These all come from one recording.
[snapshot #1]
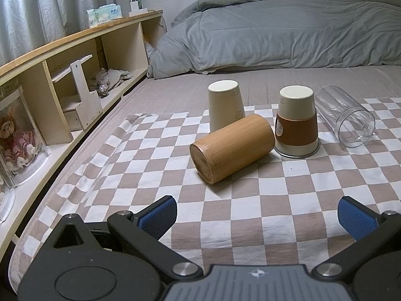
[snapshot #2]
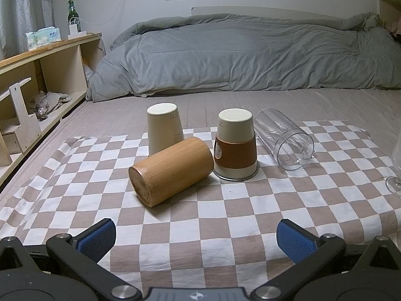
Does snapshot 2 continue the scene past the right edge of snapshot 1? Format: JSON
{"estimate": "yes"}
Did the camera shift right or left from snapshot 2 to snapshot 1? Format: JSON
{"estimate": "left"}
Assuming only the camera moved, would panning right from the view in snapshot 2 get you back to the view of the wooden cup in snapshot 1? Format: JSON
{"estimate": "no"}
